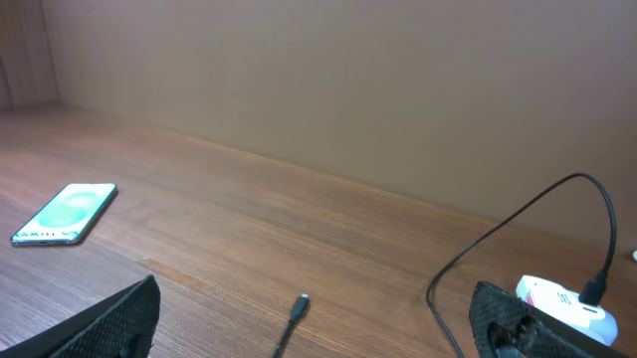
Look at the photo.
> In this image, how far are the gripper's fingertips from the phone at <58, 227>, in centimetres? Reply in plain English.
About 43.1 centimeters.
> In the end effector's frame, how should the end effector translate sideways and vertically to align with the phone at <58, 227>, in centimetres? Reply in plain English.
The gripper should go 31.6 centimeters left and 14.5 centimeters down.
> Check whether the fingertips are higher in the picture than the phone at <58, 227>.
No.
